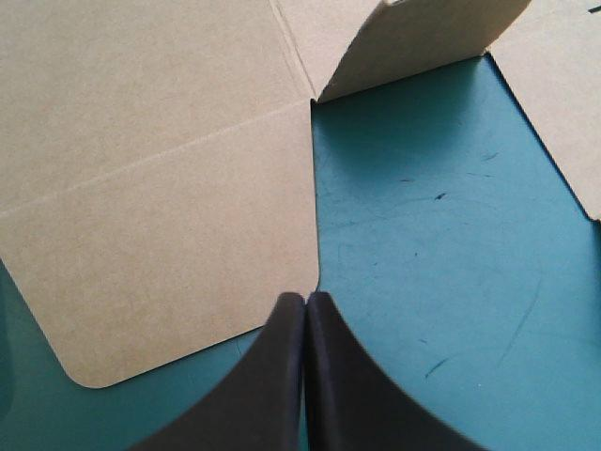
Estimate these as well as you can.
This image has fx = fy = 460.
### Compare the spot at pixel column 74, row 437 with the spot at pixel column 415, row 107: which one is closer to the camera?
The spot at pixel column 74, row 437.

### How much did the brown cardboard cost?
I can't tell from the photo what the cardboard cost.

### Could you estimate how far the spot at pixel column 136, row 24 is from the camera? Roughly is fine. Don't use digits.
Ten inches.

### Where along the depth axis is the spot at column 161, row 188, counting from the camera? Roughly is fine. Don't use digits.
Nine inches.

### Okay, how far behind the spot at pixel column 337, row 82 does the spot at pixel column 117, row 43 sit? Roughly is fine. Don't use digits.
Two inches.

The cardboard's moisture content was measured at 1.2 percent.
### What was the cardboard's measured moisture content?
The cardboard's moisture content was measured at 1.2 percent.

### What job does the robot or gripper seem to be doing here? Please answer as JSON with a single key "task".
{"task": "handling or folding a piece of cardboard"}

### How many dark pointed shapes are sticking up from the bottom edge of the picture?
Two, side by side

